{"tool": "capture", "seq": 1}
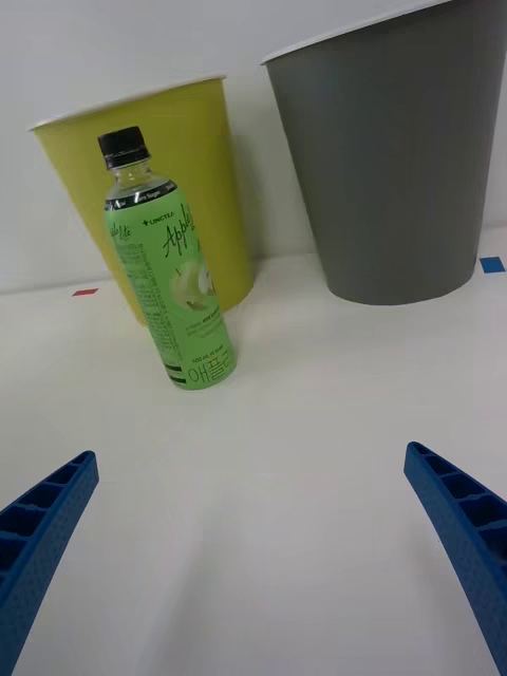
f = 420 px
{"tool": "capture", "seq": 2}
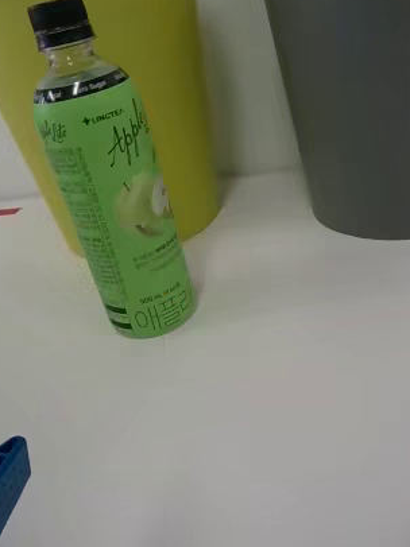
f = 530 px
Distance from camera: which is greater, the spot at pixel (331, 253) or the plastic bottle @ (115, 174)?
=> Farther: the spot at pixel (331, 253)
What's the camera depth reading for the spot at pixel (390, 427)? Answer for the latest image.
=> Roughly 9.9in.
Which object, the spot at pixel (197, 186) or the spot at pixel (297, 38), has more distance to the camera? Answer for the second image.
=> Probably the spot at pixel (197, 186).
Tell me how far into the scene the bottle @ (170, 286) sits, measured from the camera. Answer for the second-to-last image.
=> That's 12.1in.
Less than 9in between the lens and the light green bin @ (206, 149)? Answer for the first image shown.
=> no
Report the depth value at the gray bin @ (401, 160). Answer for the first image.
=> It's roughly 12.8in from the lens.
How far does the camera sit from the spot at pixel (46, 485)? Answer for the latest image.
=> 10.6in, roughly.
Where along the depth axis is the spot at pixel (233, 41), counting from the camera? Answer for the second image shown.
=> I'd say 20.2in.
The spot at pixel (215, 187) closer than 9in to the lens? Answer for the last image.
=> no
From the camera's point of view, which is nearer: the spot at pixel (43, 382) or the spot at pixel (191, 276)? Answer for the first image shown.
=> The nearer one is the spot at pixel (191, 276).
